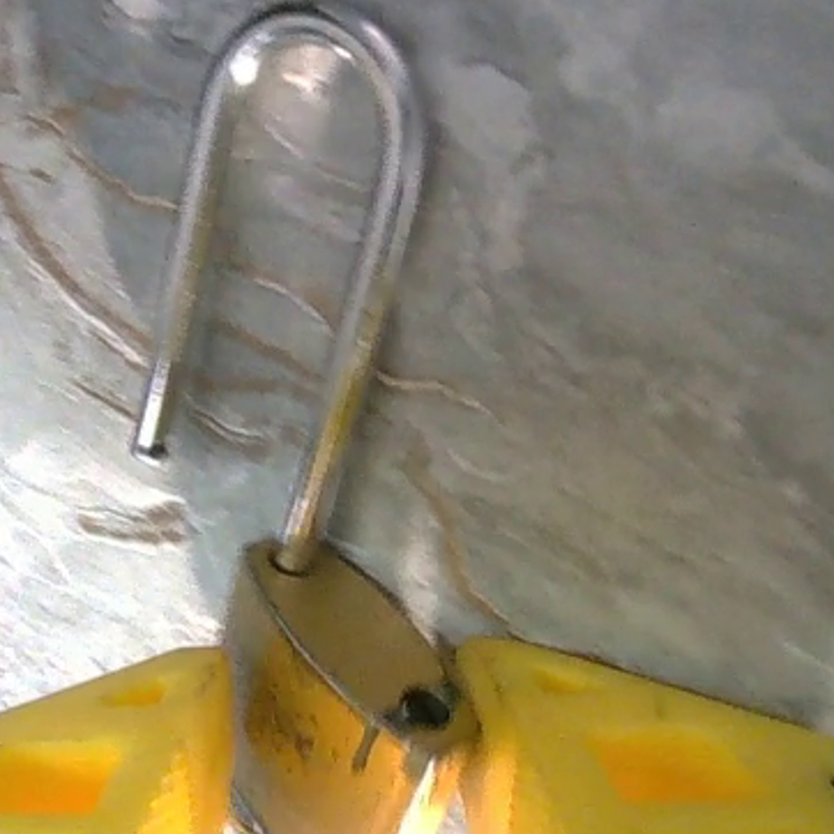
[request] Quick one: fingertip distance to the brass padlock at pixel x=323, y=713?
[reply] 1.1 centimetres.
